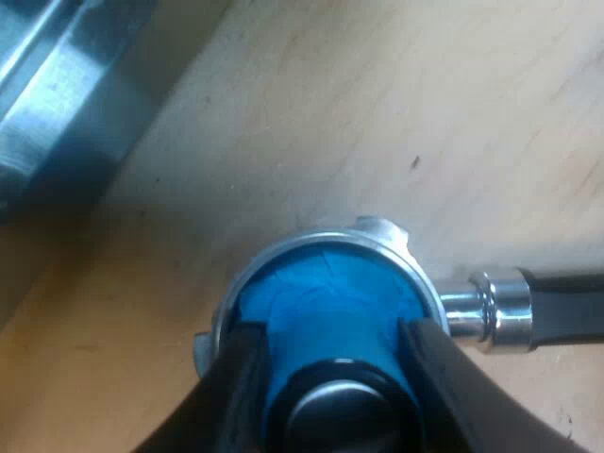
**Question:** From the camera, how far is the spot at pixel (421,34)?
**Answer:** 180 mm

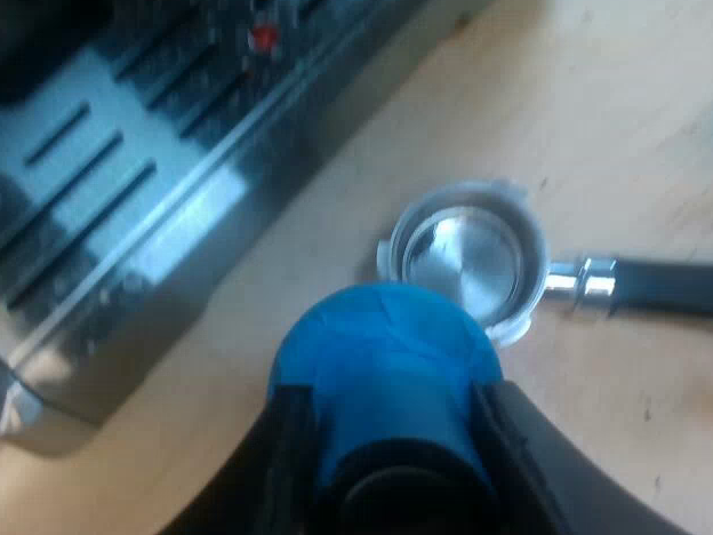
**Question:** From the camera, how far is the spot at pixel (123,49)?
**Answer:** 251 mm

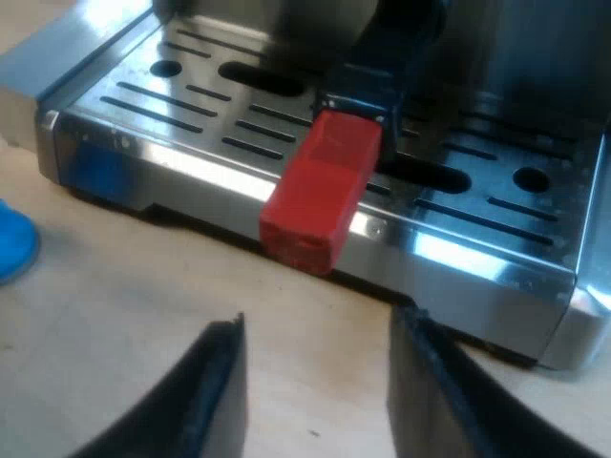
**Question:** From the camera, how far is the slotted drip tray at (191,105)?
**Answer:** 350 mm

